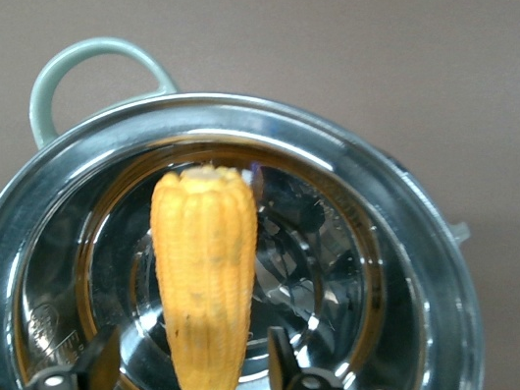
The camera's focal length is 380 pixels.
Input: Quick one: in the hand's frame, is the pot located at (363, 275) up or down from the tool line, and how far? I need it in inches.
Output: Move the gripper 0.8 inches up.
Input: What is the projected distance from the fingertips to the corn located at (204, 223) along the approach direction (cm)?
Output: It's 1.3 centimetres.
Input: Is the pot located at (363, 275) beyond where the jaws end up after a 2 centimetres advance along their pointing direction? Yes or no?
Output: yes
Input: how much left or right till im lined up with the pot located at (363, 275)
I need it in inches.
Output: About 3.4 inches to the right.
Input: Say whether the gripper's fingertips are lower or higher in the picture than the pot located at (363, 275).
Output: In the picture, the gripper's fingertips appear lower than the pot located at (363, 275).
